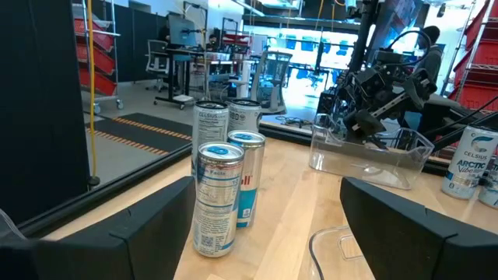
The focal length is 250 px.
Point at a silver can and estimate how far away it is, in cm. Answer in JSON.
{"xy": [220, 159], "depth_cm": 26.5}
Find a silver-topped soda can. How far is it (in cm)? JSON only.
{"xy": [476, 148], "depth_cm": 52.3}
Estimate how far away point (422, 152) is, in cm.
51.5
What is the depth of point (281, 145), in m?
0.702
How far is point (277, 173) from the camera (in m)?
0.535
